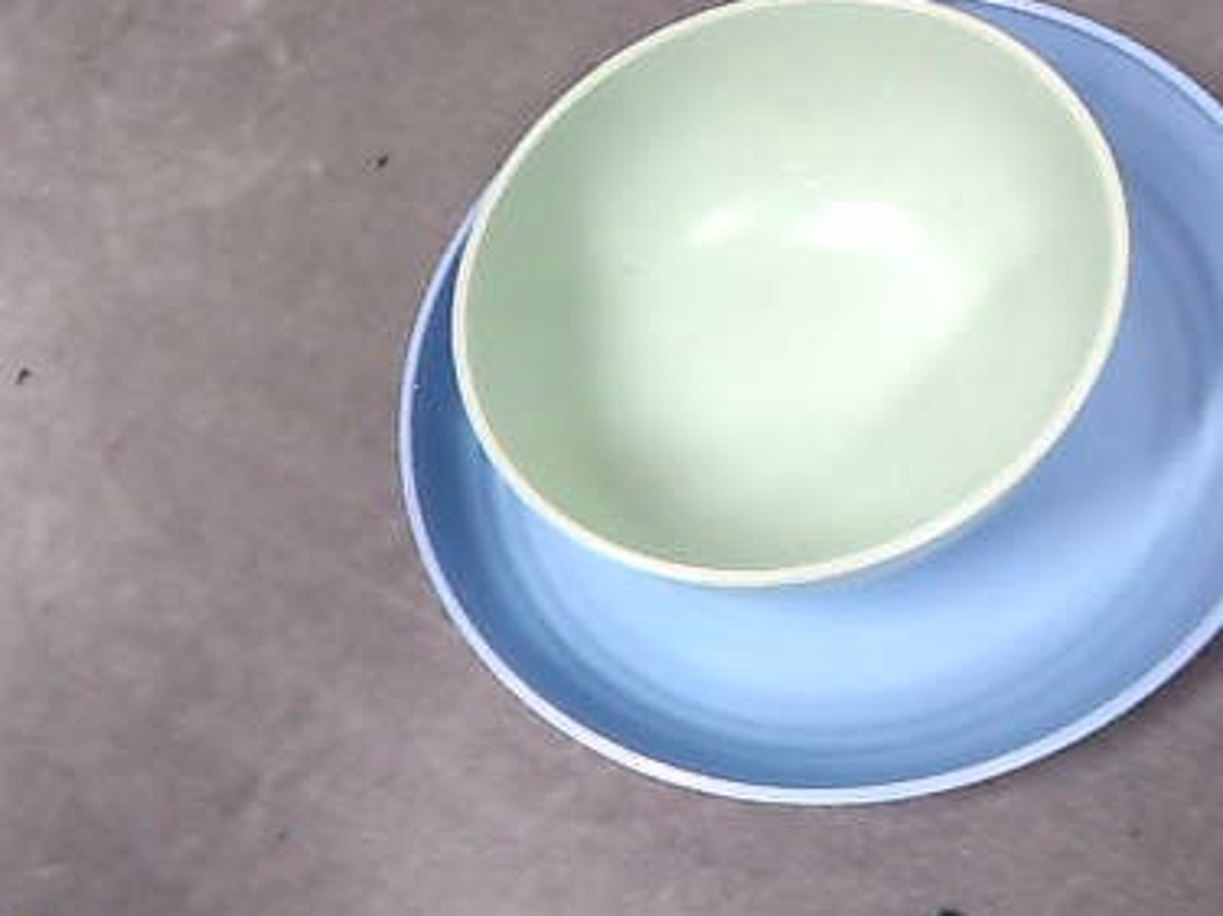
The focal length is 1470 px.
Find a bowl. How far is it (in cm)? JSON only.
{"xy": [787, 301], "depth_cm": 36.1}
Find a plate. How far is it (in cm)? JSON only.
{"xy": [957, 666], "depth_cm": 31.8}
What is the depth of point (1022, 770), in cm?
31.4
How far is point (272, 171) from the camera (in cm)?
42.7
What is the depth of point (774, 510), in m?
0.341
